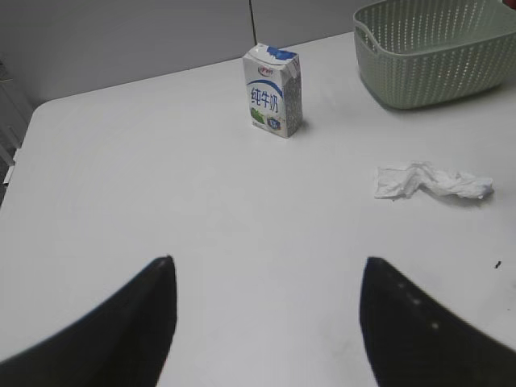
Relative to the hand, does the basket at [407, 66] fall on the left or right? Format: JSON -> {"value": "right"}
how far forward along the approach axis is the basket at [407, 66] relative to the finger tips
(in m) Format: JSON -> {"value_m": 0.407}
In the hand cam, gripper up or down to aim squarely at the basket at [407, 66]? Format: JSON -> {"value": "up"}
